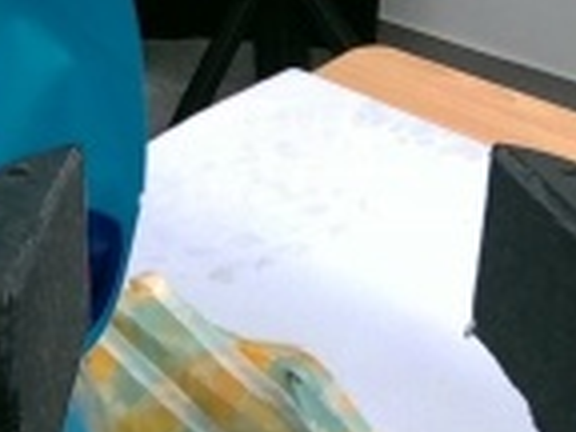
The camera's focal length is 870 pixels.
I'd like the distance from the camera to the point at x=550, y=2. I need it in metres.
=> 1.559m, roughly.
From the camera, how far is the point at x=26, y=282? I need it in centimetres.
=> That's 7.7cm.
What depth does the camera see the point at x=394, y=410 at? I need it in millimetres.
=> 362mm.
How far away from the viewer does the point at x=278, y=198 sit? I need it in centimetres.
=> It's about 47.8cm away.
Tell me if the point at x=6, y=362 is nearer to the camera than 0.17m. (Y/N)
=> Y
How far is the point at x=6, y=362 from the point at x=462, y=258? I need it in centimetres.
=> The distance is about 37.9cm.
